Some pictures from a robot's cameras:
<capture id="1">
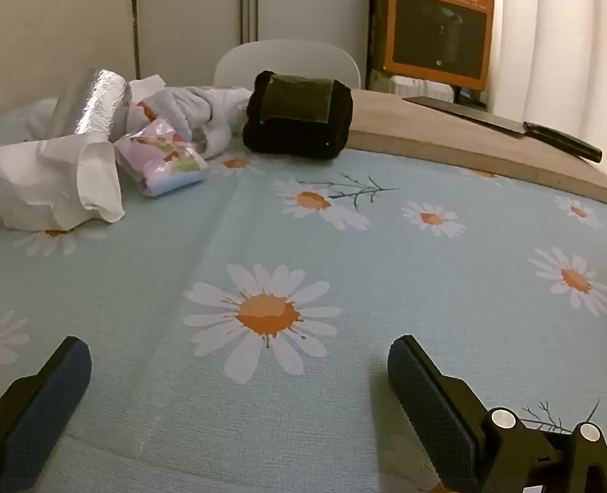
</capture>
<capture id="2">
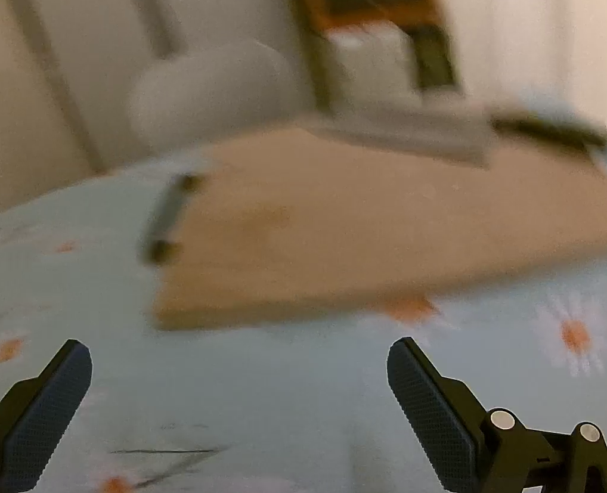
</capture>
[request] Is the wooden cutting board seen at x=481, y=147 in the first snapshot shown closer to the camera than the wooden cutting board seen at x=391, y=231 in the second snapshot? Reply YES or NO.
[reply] NO
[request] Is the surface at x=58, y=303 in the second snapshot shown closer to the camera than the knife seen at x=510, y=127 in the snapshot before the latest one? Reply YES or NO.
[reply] YES
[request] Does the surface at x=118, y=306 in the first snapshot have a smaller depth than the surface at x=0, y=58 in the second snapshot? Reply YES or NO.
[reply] YES
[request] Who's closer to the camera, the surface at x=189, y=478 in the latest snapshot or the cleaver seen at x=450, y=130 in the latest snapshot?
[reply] the surface at x=189, y=478 in the latest snapshot
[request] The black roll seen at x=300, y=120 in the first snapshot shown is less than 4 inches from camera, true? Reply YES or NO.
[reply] NO
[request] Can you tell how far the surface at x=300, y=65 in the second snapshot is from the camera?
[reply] 52.8 inches
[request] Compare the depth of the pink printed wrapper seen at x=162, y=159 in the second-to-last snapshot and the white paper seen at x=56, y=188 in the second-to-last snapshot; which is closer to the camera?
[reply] the white paper
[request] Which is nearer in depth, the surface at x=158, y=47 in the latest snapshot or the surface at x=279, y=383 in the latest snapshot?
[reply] the surface at x=279, y=383 in the latest snapshot
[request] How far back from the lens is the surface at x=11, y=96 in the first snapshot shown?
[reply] 18.8 inches
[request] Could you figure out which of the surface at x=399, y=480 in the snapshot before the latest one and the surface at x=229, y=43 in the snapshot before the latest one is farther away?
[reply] the surface at x=229, y=43 in the snapshot before the latest one
